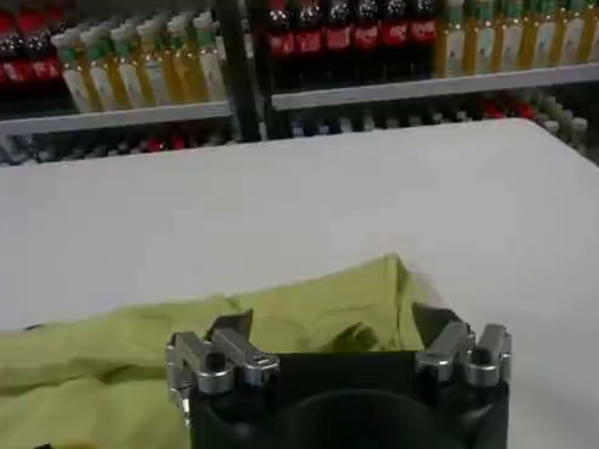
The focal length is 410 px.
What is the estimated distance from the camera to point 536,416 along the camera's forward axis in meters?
0.219

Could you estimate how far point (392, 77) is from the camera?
3.447 ft

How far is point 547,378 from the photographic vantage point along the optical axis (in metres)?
0.237

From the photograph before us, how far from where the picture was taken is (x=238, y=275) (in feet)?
1.189

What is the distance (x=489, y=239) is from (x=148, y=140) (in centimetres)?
108.9

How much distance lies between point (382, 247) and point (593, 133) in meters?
1.104

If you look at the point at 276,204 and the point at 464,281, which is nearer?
the point at 464,281

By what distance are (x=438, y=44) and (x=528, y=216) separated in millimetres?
776

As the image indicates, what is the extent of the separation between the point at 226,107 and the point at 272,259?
805 mm

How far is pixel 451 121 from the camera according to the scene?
1.177 meters

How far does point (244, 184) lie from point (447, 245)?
0.261 meters

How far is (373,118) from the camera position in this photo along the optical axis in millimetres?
1236

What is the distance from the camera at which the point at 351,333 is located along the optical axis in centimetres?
27.8

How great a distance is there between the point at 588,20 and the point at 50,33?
52.81 inches

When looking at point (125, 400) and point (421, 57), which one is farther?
point (421, 57)

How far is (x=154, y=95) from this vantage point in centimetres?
109.9

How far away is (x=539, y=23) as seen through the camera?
3.109ft

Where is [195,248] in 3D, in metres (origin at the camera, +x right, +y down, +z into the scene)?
(-0.102, 0.024, 0.407)

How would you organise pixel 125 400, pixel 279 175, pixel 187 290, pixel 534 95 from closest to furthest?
pixel 125 400 < pixel 187 290 < pixel 279 175 < pixel 534 95

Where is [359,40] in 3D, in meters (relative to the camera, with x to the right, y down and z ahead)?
(0.150, -0.456, 1.003)

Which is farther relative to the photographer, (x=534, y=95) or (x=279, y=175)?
(x=534, y=95)

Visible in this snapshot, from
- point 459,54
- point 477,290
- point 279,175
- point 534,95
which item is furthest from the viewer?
point 534,95

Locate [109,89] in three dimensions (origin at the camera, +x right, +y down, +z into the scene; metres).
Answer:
(-0.495, -0.351, 1.092)
